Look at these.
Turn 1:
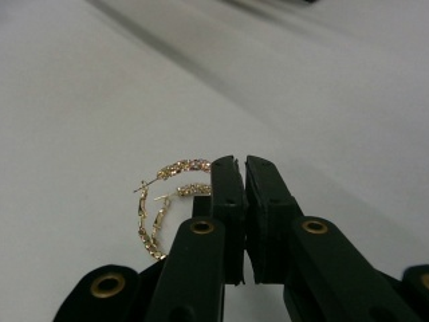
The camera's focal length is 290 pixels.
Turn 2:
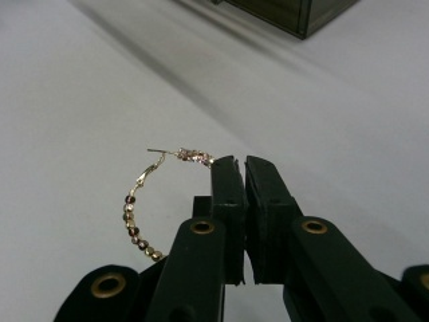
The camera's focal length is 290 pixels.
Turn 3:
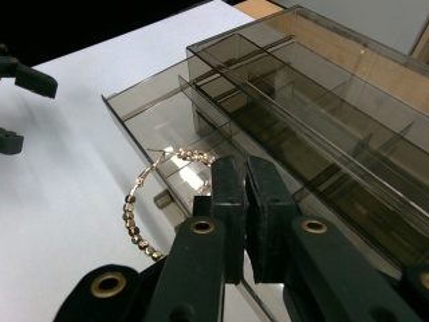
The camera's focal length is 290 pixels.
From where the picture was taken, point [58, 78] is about 41cm away.
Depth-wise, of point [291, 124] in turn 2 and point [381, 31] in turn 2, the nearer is point [291, 124] in turn 2.
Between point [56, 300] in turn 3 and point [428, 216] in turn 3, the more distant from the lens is point [56, 300] in turn 3.
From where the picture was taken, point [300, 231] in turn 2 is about 7cm away.
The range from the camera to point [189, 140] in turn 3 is 32cm.
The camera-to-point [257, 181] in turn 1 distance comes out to 9cm.
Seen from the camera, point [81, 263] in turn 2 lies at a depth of 15cm.
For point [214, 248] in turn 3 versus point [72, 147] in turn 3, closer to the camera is point [214, 248] in turn 3.
